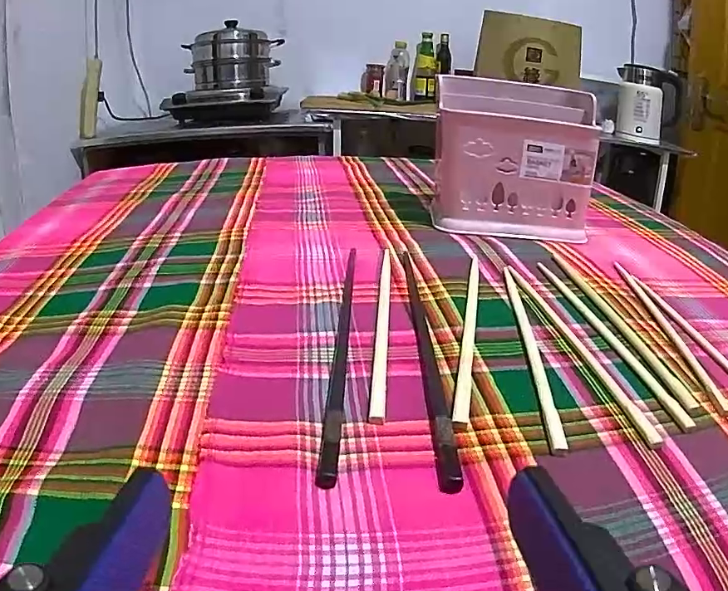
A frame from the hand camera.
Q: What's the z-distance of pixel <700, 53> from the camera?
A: 126 centimetres.
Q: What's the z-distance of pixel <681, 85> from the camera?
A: 124 centimetres.
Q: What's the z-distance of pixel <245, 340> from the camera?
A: 27 centimetres.
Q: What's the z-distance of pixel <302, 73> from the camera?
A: 165 centimetres.
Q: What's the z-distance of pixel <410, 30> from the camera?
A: 160 centimetres.
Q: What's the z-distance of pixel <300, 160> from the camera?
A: 72 centimetres.
